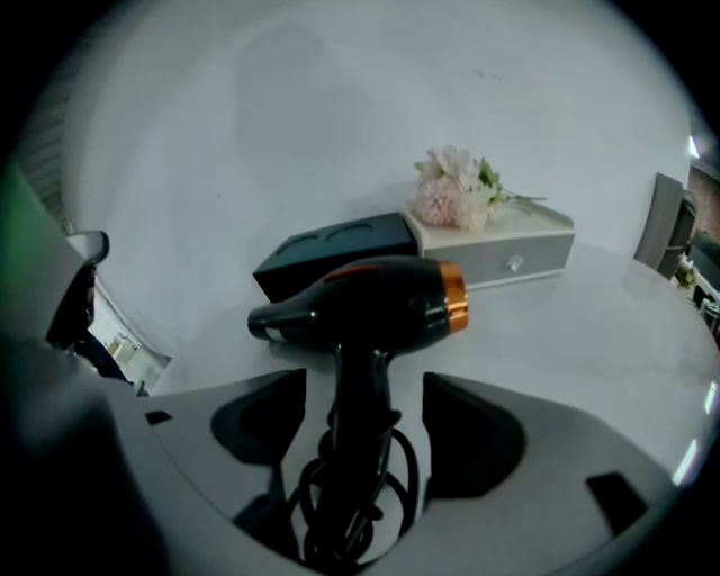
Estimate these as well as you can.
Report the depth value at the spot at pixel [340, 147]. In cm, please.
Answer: 24.6cm
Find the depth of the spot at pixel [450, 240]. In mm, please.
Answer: 173mm
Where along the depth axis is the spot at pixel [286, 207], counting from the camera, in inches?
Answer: 12.6in
